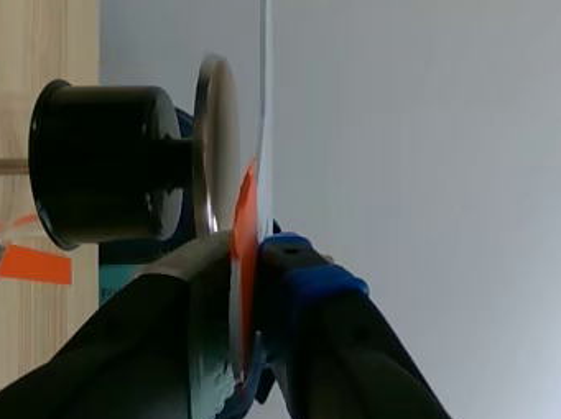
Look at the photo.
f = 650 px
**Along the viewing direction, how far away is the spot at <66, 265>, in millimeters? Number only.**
464

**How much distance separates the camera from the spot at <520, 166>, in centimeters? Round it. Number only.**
113

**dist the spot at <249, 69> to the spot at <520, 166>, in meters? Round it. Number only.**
0.51

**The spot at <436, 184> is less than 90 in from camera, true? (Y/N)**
Y

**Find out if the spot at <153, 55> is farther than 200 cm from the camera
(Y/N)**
N

